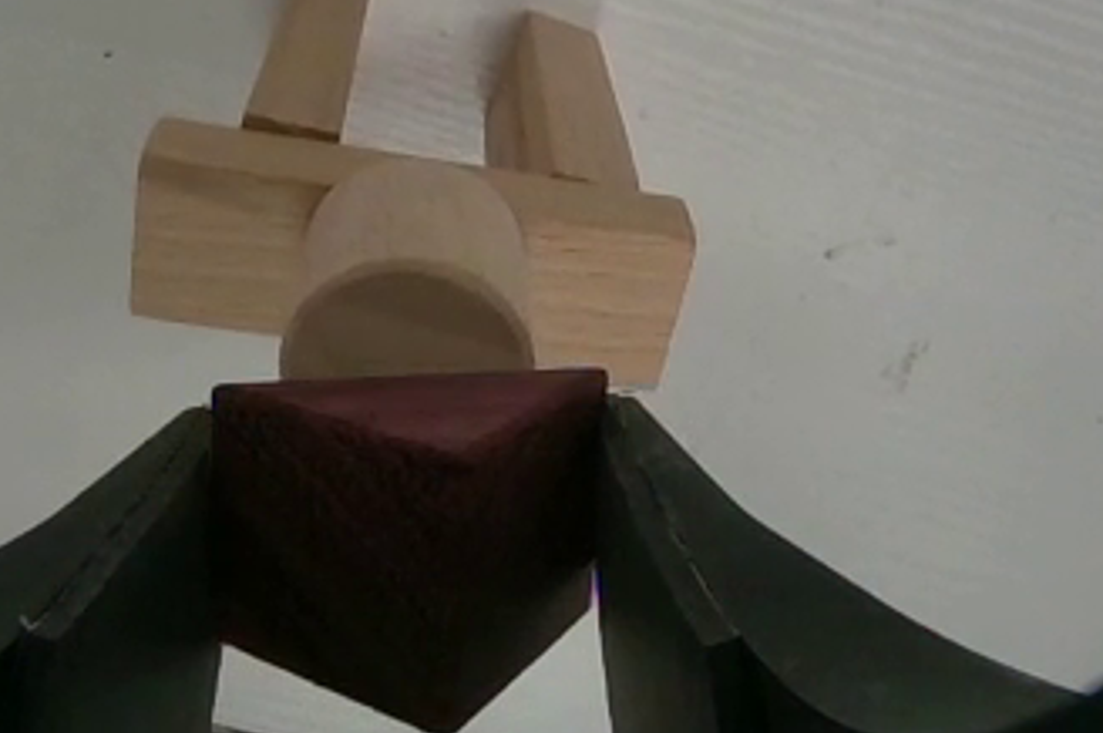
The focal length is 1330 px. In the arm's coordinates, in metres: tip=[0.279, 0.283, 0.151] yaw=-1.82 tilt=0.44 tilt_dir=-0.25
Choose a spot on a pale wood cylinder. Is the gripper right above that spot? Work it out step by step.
Pale wood cylinder: pixel (411, 247)
Spot straight below the gripper: (414, 430)
Error right in the picture: about 0.000 m
Error up in the picture: about 0.017 m
Picture right, in the arm's axes = (cos(yaw), sin(yaw)) = (cos(-1.82), sin(-1.82)) = (-0.247, -0.969)
Picture up, in the arm's axes = (-sin(yaw), cos(yaw)) = (0.969, -0.247)
Move = error right * picture right + error up * picture up = 0.000 * (-0.247, -0.969) + 0.017 * (0.969, -0.247) = (0.016, -0.004) m
Target = tip + move = (0.279, 0.283) + (0.016, -0.004) = (0.295, 0.279) m
Length of the move = sqrt(0.016^2 + (-0.004)^2) = 0.016 m
Lined up (within 0.02 m)? 0.016 < 0.02, so yes
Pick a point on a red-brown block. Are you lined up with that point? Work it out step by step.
Red-brown block: pixel (405, 532)
Spot straight below the gripper: (414, 430)
Error right in the picture: about 0.000 m
Error up in the picture: about 0.004 m
Picture right, in the arm's axes = (cos(yaw), sin(yaw)) = (cos(-1.82), sin(-1.82)) = (-0.247, -0.969)
Picture up, in the arm's axes = (-sin(yaw), cos(yaw)) = (0.969, -0.247)
Move = error right * picture right + error up * picture up = 0.000 * (-0.247, -0.969) + 0.004 * (0.969, -0.247) = (0.004, -0.001) m
Target = tip + move = (0.279, 0.283) + (0.004, -0.001) = (0.283, 0.282) m
Length of the move = sqrt(0.004^2 + (-0.001)^2) = 0.004 m
Lined up (within 0.02 m)? 0.004 < 0.02, so yes
